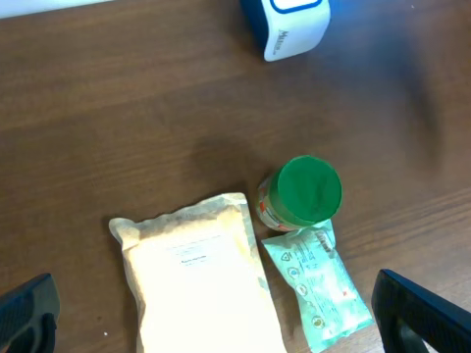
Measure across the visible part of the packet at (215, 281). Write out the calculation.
Actual size ≈ 13.3 cm
Opposite edges: (136, 299), (263, 271)
Size in pixels = √((263 − 136)² + (299 − 271)²) = 130 px
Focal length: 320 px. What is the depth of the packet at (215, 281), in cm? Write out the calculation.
Distance = focal length × actual size / size in pixels = 320 × 13.3 / 130 = 32.7 cm
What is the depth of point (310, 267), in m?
0.329
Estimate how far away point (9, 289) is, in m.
0.313
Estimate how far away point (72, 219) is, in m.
0.340
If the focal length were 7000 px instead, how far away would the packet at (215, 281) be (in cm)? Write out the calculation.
Distance = focal length × actual size / size in pixels = 7000 × 13.3 / 130 = 716.2 cm
